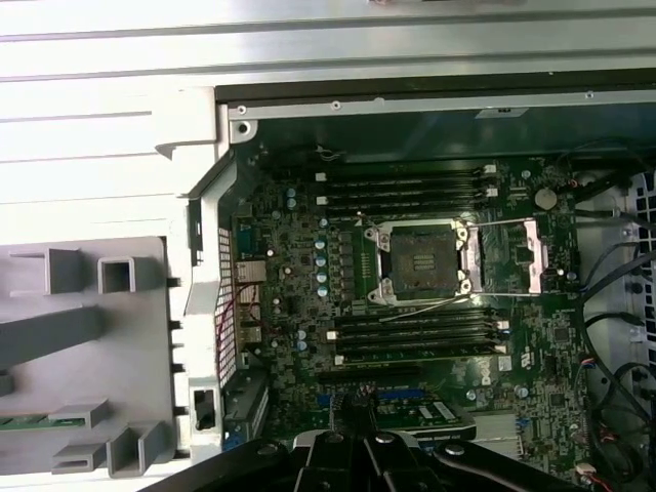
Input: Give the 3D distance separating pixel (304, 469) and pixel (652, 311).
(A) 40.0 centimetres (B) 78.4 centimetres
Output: (A)
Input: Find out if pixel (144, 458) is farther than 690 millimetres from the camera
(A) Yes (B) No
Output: (B)
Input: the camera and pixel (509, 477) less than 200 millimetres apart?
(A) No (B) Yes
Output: (B)
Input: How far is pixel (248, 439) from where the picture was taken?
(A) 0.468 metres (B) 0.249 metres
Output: (B)
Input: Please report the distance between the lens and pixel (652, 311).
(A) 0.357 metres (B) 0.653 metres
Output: (A)
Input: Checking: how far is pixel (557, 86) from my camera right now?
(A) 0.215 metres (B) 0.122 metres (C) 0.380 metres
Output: (A)
